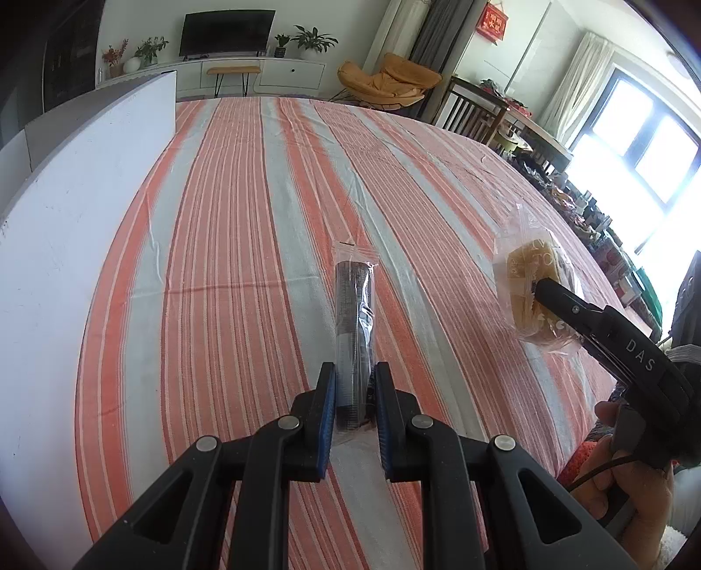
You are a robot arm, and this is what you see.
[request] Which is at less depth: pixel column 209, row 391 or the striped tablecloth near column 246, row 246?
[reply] pixel column 209, row 391
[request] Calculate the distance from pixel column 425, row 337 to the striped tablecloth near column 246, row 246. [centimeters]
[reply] 14.6 cm
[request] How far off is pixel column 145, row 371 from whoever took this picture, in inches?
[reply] 4.5 in
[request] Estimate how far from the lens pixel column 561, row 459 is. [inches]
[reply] 5.9 in
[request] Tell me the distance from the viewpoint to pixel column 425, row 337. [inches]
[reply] 7.3 in
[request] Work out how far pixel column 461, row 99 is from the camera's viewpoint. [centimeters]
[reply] 170.1 cm
